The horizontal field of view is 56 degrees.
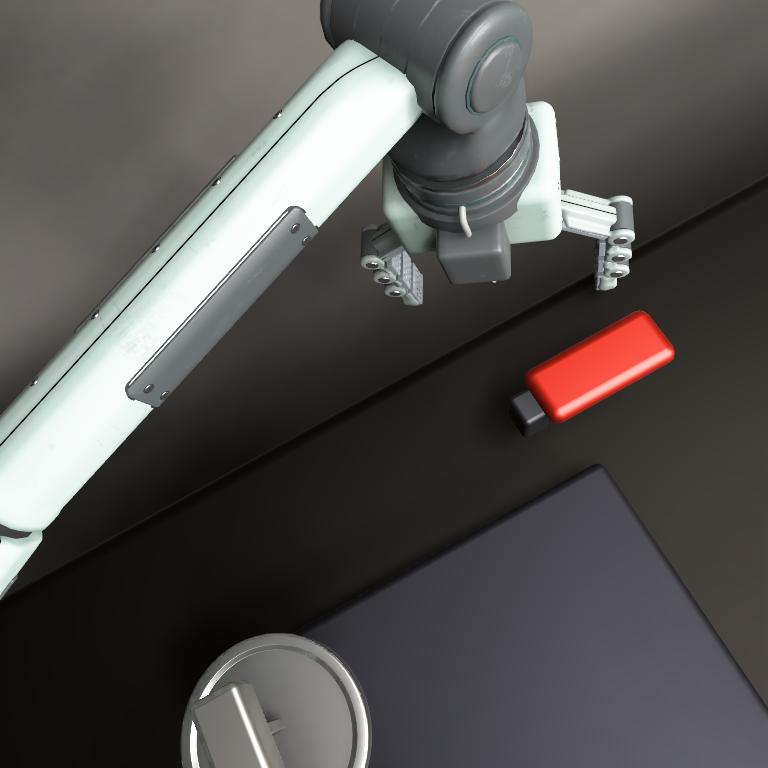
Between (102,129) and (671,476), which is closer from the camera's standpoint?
(671,476)

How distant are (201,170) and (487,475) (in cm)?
35.0

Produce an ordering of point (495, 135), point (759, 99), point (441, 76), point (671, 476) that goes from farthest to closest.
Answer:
point (759, 99) > point (671, 476) > point (495, 135) > point (441, 76)

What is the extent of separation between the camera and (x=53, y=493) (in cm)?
25.3

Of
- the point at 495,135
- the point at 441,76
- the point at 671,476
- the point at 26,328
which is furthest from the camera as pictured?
the point at 26,328

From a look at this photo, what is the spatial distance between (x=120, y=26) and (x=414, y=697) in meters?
0.450

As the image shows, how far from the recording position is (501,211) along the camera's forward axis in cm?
32.8

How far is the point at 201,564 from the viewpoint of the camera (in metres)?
0.465

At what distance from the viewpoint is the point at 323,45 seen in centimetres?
55.0

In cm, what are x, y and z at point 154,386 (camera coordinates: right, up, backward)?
(-8.0, -0.1, -25.2)

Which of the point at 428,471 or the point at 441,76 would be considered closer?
the point at 441,76

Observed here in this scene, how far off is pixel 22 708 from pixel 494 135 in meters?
0.438

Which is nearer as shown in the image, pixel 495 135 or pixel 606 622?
pixel 495 135

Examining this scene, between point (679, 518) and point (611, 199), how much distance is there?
191 millimetres

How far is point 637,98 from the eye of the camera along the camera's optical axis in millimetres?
819

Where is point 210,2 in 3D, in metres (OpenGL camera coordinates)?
(-0.115, 0.253, -0.478)

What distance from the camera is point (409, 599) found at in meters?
0.419

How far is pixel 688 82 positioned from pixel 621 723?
0.741 m

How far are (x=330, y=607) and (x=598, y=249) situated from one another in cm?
26.7

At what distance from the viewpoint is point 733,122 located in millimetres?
982

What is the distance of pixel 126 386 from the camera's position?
0.247m

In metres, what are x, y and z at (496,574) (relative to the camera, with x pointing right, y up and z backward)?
(0.065, -0.110, -0.417)

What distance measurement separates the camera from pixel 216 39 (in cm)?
50.3
